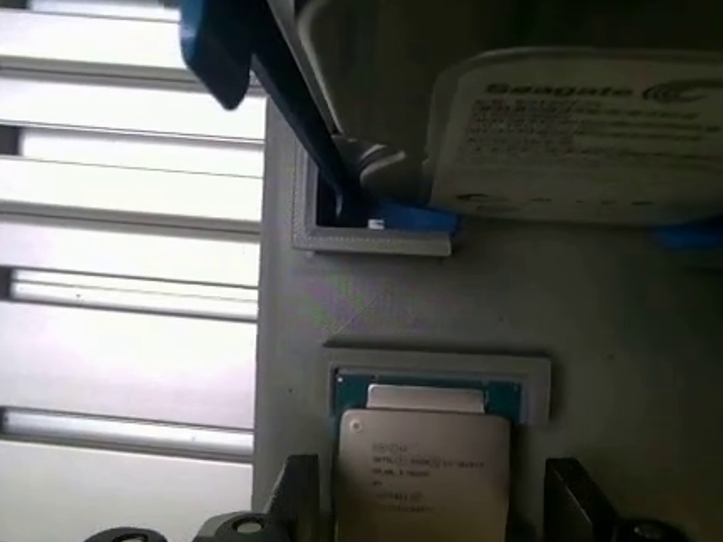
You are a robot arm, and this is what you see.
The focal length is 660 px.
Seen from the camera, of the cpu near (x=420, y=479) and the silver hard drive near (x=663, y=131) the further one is the cpu.
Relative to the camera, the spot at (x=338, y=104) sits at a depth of 67 mm.
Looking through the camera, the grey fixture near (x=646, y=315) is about 167 mm away.
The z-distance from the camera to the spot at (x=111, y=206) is 184 mm.
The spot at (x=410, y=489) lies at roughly 157 mm from the camera.
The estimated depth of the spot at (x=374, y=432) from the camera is 158 mm.
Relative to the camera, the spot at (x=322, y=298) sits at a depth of 173 mm.
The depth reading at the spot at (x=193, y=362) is 182 mm.
